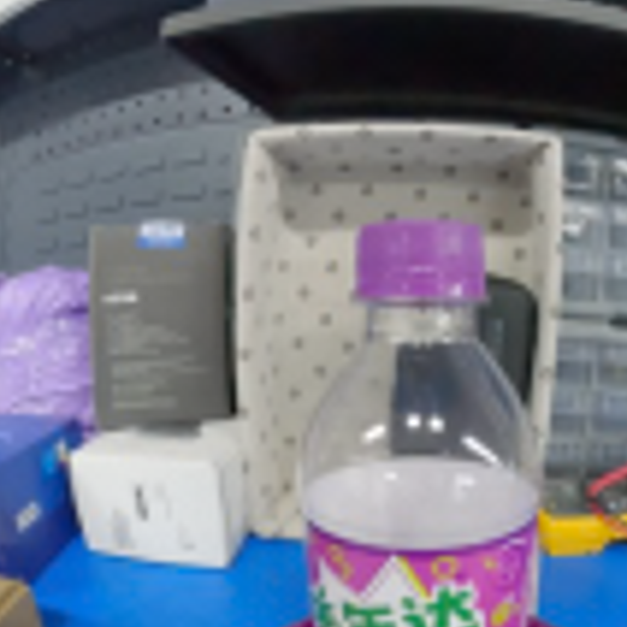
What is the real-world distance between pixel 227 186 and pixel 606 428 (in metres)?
0.551

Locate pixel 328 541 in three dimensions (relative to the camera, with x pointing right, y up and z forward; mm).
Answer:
(2, -45, 97)

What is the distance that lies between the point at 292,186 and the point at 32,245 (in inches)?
21.58

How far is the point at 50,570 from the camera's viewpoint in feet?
1.191

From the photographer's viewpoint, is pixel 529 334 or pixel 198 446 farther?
pixel 198 446

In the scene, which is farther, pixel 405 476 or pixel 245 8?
pixel 245 8

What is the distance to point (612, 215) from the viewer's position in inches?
16.93

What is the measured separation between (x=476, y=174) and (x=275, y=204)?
0.582 ft

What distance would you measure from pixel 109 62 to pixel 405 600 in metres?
0.873

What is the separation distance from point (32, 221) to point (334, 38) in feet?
2.005

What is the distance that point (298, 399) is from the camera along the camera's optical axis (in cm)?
49.2

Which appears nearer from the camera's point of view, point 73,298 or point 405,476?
point 405,476

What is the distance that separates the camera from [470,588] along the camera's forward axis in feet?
0.287

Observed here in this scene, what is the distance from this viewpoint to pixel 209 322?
1.588ft

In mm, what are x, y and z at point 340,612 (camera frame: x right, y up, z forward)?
(4, -63, 97)

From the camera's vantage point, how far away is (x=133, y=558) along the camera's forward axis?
1.278 feet

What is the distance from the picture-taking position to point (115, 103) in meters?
0.722

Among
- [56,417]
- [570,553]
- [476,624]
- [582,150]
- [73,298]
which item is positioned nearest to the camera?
[476,624]

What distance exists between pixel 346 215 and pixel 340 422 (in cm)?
38.3

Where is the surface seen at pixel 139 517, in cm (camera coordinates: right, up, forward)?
(-15.0, -15.8, 38.7)

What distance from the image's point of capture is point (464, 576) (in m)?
0.087

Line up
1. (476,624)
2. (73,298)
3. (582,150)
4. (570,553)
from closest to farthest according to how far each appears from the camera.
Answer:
(476,624)
(570,553)
(582,150)
(73,298)

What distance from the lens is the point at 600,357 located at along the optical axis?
1.446 feet
